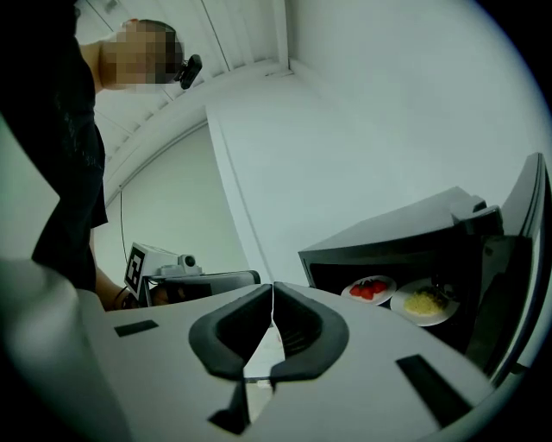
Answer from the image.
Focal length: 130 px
Input: For point x=231, y=156 and the red-food plate located at x=370, y=290, whose distance to the camera is larger?
Output: point x=231, y=156
Input: Which of these two is further from the camera: point x=160, y=191, point x=310, y=147?
Output: point x=160, y=191
Input: I'd like the distance from the camera to point x=219, y=200. [millimetres]
Output: 980 mm
Input: What's the camera depth reading for point x=298, y=138, in millimetres?
Output: 839 mm
